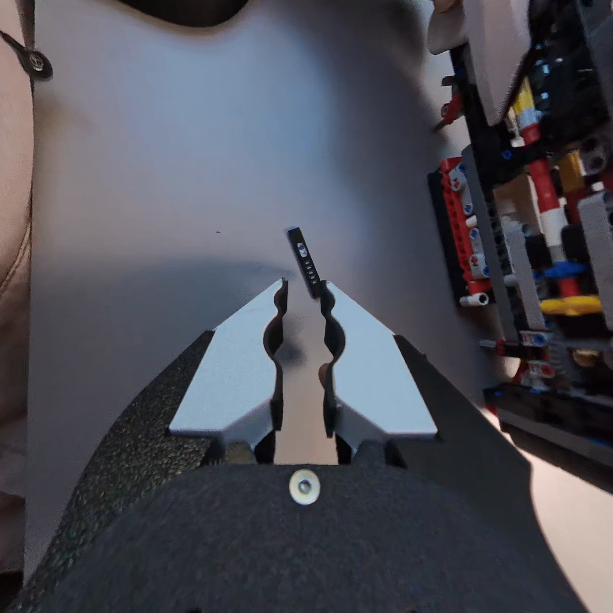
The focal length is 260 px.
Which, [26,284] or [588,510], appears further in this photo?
[588,510]

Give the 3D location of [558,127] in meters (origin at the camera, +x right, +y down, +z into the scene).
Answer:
(0.107, -0.076, 0.109)

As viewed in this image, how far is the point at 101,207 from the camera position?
0.513 ft

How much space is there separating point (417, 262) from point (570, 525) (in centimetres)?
21.9

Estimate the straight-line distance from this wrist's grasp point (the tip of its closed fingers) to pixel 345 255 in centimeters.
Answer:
4.1

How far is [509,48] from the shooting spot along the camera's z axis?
111 millimetres

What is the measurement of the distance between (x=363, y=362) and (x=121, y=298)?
151 millimetres

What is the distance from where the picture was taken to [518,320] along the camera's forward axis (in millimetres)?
145

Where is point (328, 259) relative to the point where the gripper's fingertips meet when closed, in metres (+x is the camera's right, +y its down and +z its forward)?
(0.015, -0.018, 0.021)

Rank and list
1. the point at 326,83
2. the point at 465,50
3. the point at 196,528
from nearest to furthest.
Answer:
the point at 196,528
the point at 465,50
the point at 326,83

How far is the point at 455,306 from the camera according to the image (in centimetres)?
18.4

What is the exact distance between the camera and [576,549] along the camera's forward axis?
0.184 m

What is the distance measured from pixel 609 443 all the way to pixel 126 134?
0.300 metres

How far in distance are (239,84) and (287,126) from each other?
0.041m

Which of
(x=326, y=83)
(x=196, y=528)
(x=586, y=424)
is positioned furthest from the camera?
(x=326, y=83)

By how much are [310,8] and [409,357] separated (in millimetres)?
250

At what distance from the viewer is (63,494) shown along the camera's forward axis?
145mm

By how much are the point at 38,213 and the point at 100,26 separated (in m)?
0.126

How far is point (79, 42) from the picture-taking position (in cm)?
16.0

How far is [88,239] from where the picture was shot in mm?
154

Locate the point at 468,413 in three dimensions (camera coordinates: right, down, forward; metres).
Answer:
(0.042, 0.028, 0.067)

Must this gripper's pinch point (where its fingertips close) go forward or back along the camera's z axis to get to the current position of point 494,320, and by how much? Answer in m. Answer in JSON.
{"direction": "forward", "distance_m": 0.034}

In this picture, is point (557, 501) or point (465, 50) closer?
point (465, 50)

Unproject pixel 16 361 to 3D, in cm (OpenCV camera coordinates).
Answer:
(-17.1, 3.2, 15.1)

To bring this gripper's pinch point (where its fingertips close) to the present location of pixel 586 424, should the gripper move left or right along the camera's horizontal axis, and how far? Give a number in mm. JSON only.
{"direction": "right", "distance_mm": 127}

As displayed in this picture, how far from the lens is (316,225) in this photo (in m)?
0.174

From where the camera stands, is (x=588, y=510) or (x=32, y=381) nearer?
(x=32, y=381)
